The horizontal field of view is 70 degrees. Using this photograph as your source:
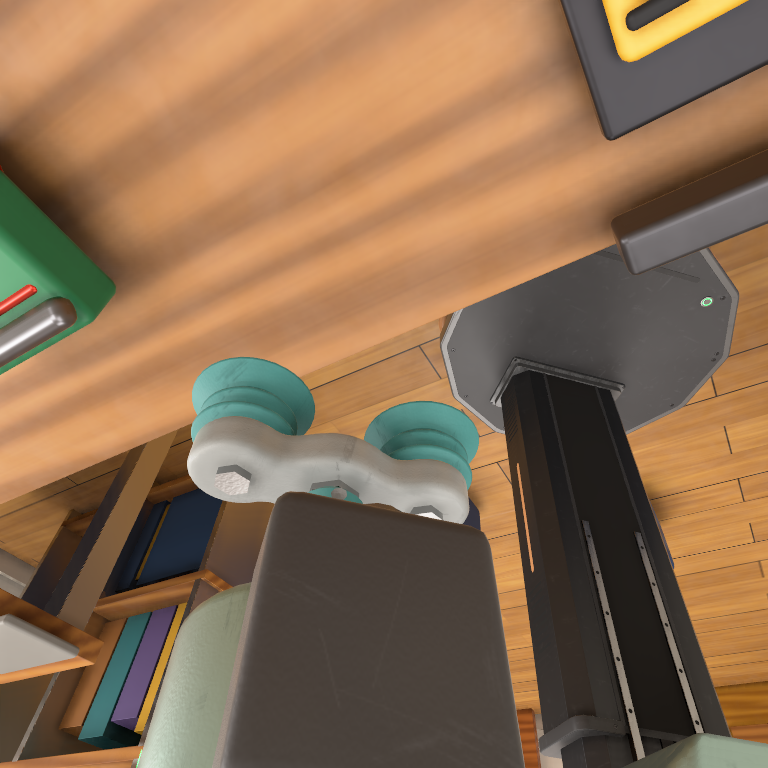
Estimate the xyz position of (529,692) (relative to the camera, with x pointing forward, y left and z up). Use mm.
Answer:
(2965, -782, -1658)

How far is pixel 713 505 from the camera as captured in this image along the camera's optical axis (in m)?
1.798

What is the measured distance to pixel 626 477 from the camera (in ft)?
3.143

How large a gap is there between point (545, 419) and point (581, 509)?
0.634 feet

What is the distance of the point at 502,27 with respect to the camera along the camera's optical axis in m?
0.285

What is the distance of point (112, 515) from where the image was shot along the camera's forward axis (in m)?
1.149

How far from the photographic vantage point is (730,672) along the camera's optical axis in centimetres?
263.0

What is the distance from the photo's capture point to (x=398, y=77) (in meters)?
0.304

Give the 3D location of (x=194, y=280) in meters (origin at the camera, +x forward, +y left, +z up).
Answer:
(0.402, 0.138, 0.075)

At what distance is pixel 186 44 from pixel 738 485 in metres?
1.937

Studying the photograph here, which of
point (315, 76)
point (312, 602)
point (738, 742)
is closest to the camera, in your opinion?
point (312, 602)

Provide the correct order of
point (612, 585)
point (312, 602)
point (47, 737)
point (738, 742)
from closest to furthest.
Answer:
point (312, 602) → point (738, 742) → point (612, 585) → point (47, 737)

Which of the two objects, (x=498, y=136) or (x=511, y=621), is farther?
(x=511, y=621)

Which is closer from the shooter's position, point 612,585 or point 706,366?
point 612,585

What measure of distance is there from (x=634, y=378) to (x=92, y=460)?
100.1cm

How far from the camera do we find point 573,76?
298mm

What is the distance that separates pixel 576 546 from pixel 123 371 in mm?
670

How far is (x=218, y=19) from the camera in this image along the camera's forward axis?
0.292 metres

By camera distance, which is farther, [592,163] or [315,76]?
[592,163]

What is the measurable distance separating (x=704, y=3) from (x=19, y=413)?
583mm

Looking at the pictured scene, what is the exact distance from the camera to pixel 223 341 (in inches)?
17.28

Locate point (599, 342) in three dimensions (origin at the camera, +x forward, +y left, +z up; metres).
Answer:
(1.082, -0.423, 0.081)

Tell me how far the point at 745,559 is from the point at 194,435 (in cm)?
237.7
